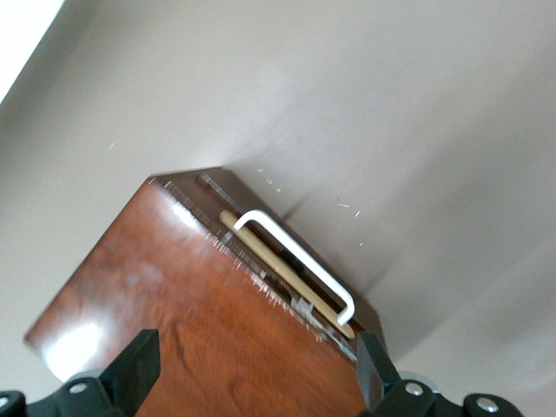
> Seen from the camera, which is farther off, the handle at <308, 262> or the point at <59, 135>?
The point at <59, 135> is further away.
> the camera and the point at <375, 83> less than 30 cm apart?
No
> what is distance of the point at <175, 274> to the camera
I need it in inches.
Estimated at 13.4 in.
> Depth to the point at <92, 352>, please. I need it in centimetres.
37.4 cm.
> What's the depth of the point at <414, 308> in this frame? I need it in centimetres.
Looks like 52.0 cm.
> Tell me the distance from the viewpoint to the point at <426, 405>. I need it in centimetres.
9.6 cm or so.
